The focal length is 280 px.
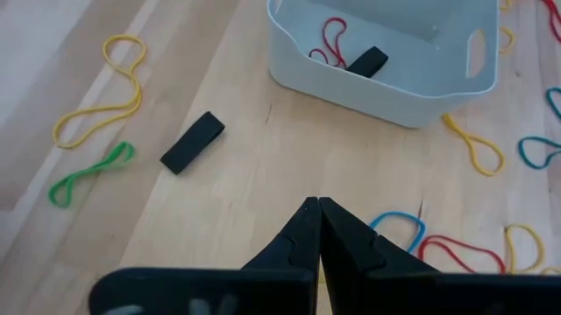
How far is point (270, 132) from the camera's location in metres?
0.270

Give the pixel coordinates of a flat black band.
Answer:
[193,142]

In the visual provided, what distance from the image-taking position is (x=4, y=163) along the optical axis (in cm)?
22.8

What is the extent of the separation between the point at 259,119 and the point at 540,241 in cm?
29.3

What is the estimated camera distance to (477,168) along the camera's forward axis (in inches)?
11.31

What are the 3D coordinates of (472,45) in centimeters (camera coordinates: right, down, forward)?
(20.3, -12.3, 29.9)

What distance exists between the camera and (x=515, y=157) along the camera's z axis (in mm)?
300

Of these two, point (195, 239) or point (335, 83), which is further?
point (335, 83)

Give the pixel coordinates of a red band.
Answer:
[329,42]

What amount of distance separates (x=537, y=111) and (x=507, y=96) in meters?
0.037

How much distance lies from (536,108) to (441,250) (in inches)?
8.76

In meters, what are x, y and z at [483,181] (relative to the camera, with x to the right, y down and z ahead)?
(0.202, 0.021, 0.284)

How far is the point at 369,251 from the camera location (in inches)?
2.52

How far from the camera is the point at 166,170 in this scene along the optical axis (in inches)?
9.63

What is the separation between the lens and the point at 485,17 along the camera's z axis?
10.45 inches

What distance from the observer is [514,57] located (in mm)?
353

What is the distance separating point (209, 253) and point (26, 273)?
0.130m

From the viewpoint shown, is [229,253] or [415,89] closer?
[229,253]

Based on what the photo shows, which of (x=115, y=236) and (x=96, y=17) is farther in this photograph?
(x=96, y=17)
